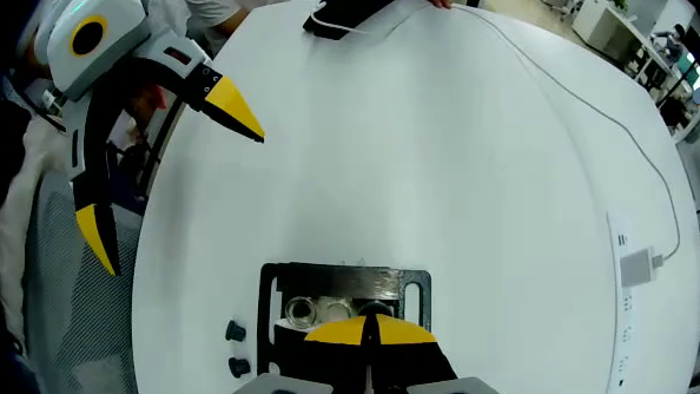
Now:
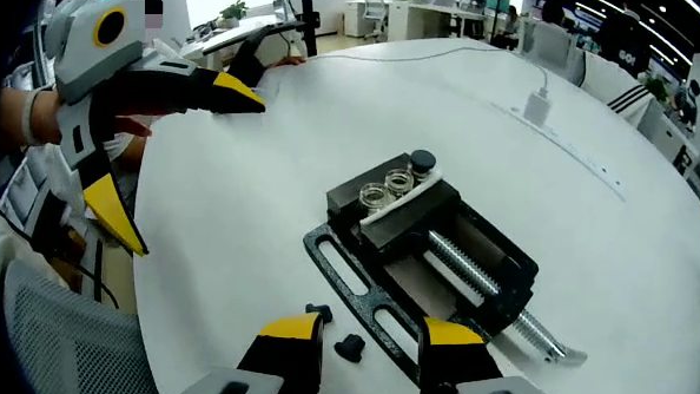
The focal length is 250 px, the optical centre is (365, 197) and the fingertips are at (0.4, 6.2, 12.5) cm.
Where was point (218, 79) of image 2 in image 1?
[213, 92]
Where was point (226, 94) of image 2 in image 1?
[219, 112]
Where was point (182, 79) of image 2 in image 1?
[176, 78]
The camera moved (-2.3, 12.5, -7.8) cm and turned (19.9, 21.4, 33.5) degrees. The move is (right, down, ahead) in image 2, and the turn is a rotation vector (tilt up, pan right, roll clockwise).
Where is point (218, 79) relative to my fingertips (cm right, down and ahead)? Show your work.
In image 1: (213, 92)
Lens distortion: too large to triangulate
Estimated depth: about 15.0 cm
Right of the camera: about -11.1 cm
Down from the camera: about -8.9 cm
From the fingertips = (right, down, depth) - fingertips = (-11.1, -8.9, 15.0) - (0.4, 6.2, 12.5) = (-11.5, -15.1, 2.5) cm
Would closing now pinch that exact spot? no
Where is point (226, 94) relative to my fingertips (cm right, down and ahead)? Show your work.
In image 1: (219, 112)
Lens distortion: too large to triangulate
Estimated depth: about 15.4 cm
Right of the camera: about -10.3 cm
Down from the camera: about -7.6 cm
From the fingertips = (right, down, depth) - fingertips = (-10.3, -7.6, 15.4) - (0.4, 6.2, 12.5) = (-10.7, -13.8, 2.9) cm
Would closing now pinch that exact spot? no
